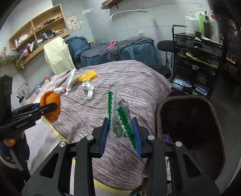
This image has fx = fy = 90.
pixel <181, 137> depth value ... 36.4 cm
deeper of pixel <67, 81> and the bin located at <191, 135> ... Pixel <67, 81>
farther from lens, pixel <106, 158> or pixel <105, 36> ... Pixel <105, 36>
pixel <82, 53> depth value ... 183.4 cm
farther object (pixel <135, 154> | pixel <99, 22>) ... Pixel <99, 22>
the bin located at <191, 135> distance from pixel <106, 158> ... 39.4 cm
